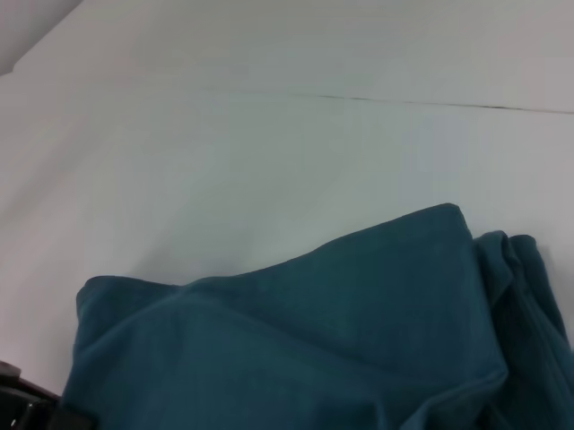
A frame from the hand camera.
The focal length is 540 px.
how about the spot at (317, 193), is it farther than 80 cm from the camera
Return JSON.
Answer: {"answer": false}
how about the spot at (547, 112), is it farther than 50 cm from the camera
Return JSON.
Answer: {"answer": false}
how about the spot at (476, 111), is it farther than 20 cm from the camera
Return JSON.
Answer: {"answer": true}
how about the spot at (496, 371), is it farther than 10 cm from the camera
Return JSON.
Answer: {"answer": true}
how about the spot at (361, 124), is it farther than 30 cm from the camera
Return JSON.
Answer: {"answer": true}
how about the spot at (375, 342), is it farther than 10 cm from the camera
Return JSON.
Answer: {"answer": true}
